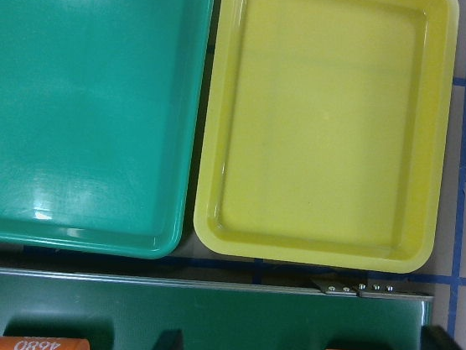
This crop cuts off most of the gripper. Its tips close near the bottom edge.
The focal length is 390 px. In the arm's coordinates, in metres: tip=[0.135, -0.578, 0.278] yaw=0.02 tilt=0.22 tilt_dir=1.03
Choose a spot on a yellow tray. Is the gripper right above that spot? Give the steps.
Yellow tray: at (327, 126)
Spot straight below the gripper: (252, 266)
Error right in the picture ≈ 0.086 m
Error up in the picture ≈ 0.157 m
Picture right, in the arm's axes = (cos(yaw), sin(yaw)) = (cos(0.02), sin(0.02)) = (1.000, 0.020)
Picture up, in the arm's axes = (-sin(yaw), cos(yaw)) = (-0.020, 1.000)
Move = error right × picture right + error up × picture up = 0.086 × (1.000, 0.020) + 0.157 × (-0.020, 1.000) = (0.083, 0.159) m
Goal = tip + move = (0.135, -0.578) + (0.083, 0.159) = (0.218, -0.419) m
Length of the move = √(0.083² + 0.159²) = 0.179 m
Lined up (within 0.02 m)? 0.179 ≥ 0.02, so no
